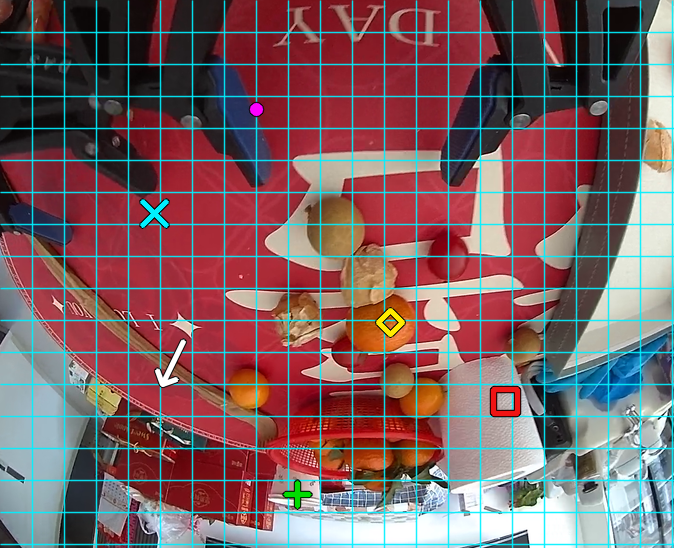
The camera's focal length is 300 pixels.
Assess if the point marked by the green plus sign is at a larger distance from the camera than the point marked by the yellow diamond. yes
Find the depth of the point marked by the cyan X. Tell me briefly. Close to 143 mm.
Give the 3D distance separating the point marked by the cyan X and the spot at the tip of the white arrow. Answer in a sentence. My estimate is 228 mm.
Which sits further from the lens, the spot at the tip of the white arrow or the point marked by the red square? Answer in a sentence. That's the spot at the tip of the white arrow.
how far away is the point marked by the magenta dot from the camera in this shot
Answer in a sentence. It's roughly 109 mm from the lens.
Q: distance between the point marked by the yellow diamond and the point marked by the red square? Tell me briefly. Approximately 126 mm.
